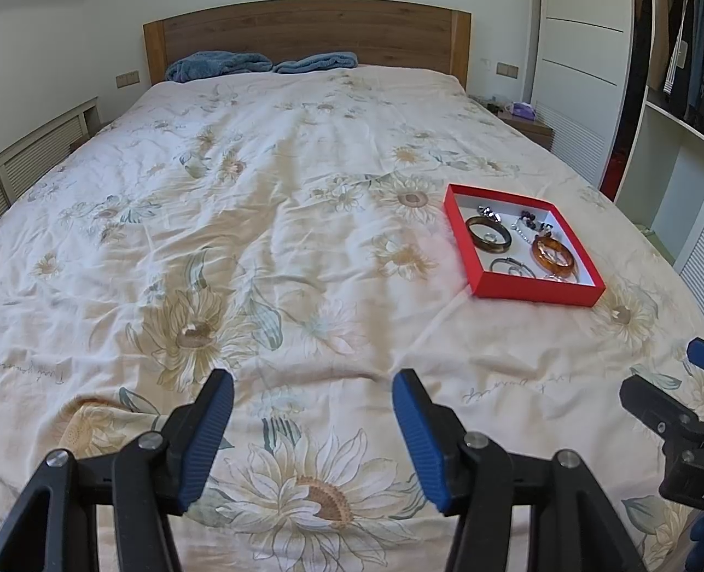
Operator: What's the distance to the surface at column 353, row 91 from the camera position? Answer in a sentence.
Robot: The camera depth at the surface at column 353, row 91 is 114.7 centimetres.
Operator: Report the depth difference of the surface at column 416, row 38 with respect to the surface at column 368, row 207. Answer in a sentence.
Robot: The depth of the surface at column 416, row 38 exceeds that of the surface at column 368, row 207 by 100.2 centimetres.
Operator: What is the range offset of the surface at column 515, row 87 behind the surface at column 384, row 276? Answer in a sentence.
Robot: The distance from the camera to the surface at column 515, row 87 exceeds that to the surface at column 384, row 276 by 138.0 centimetres.
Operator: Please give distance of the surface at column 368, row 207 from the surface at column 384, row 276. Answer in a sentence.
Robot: A straight line from the surface at column 368, row 207 to the surface at column 384, row 276 would be 14.6 centimetres long.
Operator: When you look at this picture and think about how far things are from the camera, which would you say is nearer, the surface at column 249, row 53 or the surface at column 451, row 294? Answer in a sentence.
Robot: Of the surface at column 249, row 53 and the surface at column 451, row 294, the camera is closer to the surface at column 451, row 294.
